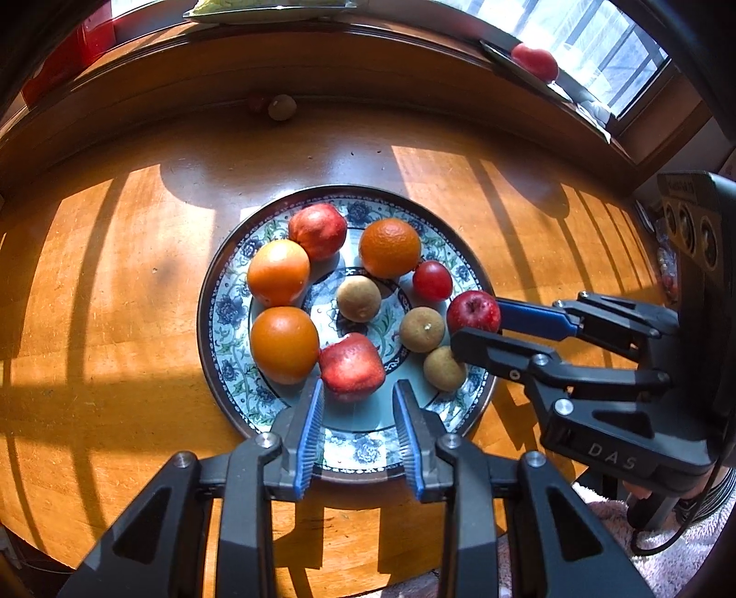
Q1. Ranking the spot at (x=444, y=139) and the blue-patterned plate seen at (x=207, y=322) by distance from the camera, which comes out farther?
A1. The spot at (x=444, y=139).

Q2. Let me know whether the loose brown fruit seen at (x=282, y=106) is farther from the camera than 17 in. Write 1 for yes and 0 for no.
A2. 0

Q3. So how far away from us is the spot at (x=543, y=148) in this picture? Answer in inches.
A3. 13.1 in.

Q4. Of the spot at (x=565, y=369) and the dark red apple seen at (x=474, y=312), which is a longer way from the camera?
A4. The dark red apple seen at (x=474, y=312).

